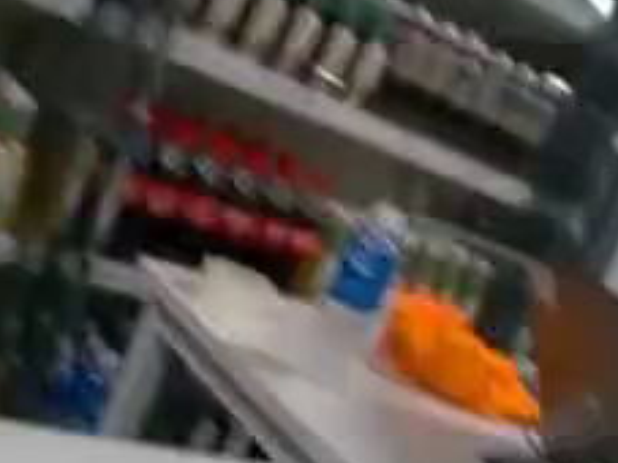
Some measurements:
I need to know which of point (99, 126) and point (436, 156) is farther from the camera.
point (436, 156)
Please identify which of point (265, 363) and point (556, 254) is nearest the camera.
point (265, 363)
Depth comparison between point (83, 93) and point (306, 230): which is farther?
point (306, 230)
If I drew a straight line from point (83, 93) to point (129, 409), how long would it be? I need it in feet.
1.5
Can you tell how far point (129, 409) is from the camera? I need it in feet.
4.1
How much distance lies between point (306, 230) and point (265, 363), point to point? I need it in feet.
2.0
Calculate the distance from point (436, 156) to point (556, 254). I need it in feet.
1.1
